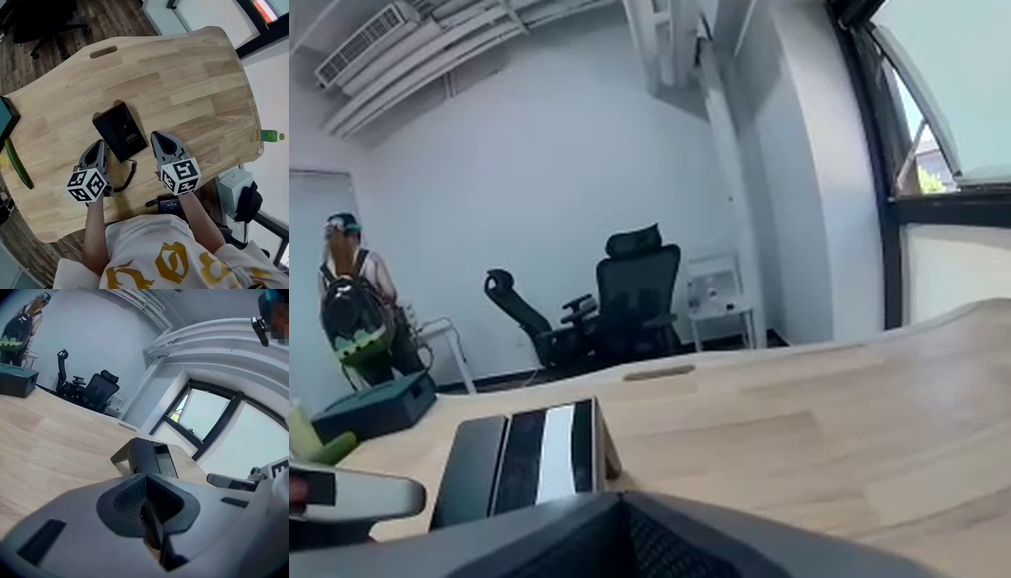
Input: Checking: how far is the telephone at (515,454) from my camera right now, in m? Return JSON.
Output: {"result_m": 0.2}
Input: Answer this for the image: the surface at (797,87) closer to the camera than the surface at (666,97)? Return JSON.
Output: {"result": true}
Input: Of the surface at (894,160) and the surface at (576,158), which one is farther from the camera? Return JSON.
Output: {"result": "surface at (576,158)"}
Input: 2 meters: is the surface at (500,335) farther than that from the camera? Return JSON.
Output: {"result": true}
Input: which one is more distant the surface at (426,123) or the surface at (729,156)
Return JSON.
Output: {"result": "surface at (426,123)"}
